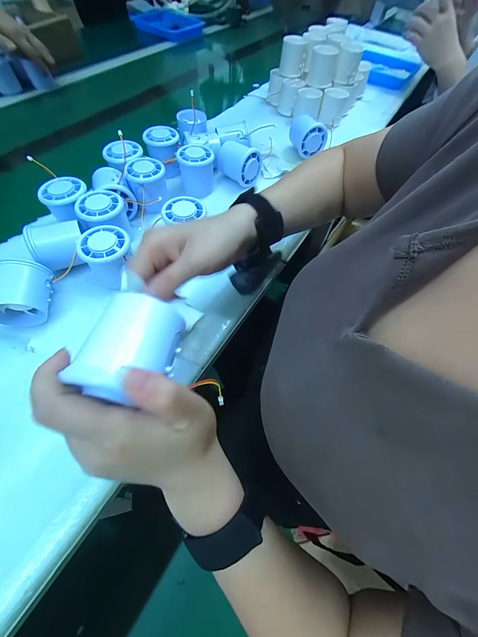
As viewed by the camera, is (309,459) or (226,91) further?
(226,91)

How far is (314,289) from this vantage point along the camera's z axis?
194mm

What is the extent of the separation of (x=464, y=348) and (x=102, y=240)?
31.9 cm

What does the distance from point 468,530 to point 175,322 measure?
15.7 cm

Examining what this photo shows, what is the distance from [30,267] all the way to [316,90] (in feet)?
2.089

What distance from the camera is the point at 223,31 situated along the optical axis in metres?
0.958

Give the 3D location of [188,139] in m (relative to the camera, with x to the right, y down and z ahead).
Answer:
(-0.081, -0.287, 0.390)

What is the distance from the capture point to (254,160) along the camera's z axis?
0.397 metres

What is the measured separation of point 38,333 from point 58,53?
0.936 m

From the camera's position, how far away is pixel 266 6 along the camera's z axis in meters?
1.106

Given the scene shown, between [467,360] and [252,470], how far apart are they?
11.21 inches

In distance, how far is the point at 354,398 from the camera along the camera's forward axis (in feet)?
0.438

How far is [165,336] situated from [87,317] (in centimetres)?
19.2

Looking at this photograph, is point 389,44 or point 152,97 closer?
point 152,97

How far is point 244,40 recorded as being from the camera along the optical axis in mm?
1037

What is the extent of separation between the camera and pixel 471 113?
5.54 inches

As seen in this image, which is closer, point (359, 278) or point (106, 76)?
point (359, 278)

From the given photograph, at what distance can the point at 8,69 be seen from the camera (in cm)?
55.8

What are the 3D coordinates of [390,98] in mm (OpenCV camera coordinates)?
(417, -605, 669)

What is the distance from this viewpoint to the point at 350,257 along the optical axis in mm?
176

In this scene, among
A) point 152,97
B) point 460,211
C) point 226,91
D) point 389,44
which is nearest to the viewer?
point 460,211

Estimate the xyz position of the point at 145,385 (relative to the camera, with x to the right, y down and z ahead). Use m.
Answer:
(-0.045, 0.032, 0.116)

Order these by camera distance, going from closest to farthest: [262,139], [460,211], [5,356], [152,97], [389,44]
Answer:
[460,211]
[5,356]
[262,139]
[152,97]
[389,44]
